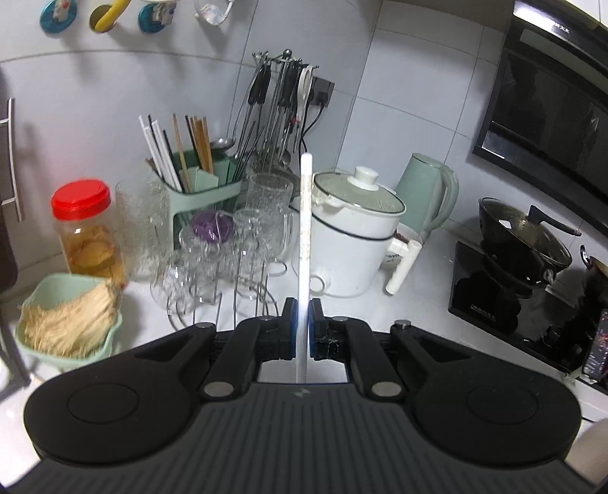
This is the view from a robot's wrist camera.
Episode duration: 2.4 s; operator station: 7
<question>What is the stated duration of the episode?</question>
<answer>2.4 s</answer>
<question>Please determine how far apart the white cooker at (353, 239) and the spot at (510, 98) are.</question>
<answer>30.5 inches</answer>
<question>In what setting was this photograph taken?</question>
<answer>A kitchen countertop</answer>
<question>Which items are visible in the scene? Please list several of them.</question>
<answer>Glass mugs, red-lidded jar, utensils, white pot, green pitcher, black pan</answer>
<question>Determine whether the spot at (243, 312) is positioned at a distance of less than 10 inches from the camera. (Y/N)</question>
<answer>N</answer>
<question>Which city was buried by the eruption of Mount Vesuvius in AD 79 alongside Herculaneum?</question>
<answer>Pompeii</answer>
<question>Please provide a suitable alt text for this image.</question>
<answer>A black gripper holds a slender white object upright in front of a cluttered kitchen counter.</answer>
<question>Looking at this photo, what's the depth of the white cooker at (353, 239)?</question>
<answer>17.3 inches</answer>
